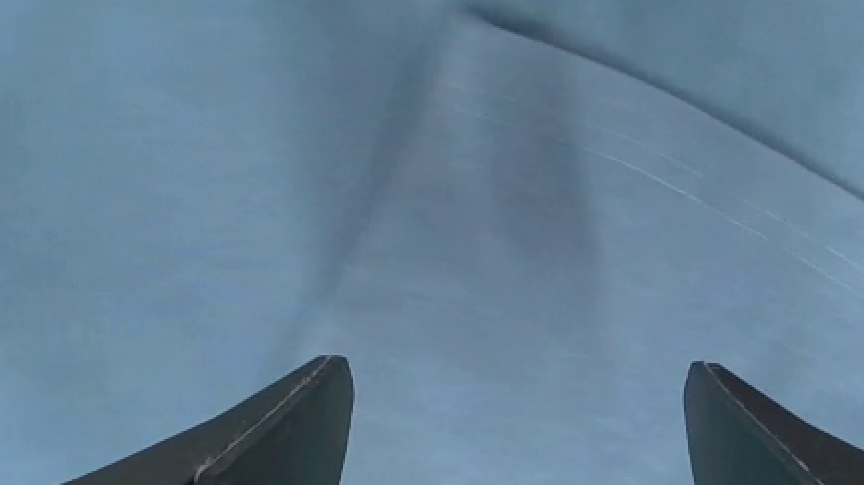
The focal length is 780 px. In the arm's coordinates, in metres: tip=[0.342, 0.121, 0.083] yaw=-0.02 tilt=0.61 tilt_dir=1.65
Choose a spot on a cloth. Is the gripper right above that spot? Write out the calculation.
Cloth: at (543, 150)
Spot straight below the gripper: (535, 289)
Error right in the picture ~ 0.001 m
Error up in the picture ~ 0.038 m
Picture right, in the arm's axes = (cos(yaw), sin(yaw)) = (cos(-0.02), sin(-0.02)) = (1.000, -0.020)
Picture up, in the arm's axes = (-sin(yaw), cos(yaw)) = (0.020, 1.000)
Move = error right * picture right + error up * picture up = 0.001 * (1.000, -0.020) + 0.038 * (0.020, 1.000) = (0.002, 0.038) m
New position = tip + move = (0.342, 0.121) + (0.002, 0.038) = (0.344, 0.159) m
Length of the move = sqrt(0.002**2 + 0.038**2) = 0.038 m
Lined up (within 0.02 m)? 0.038 >= 0.02, so no
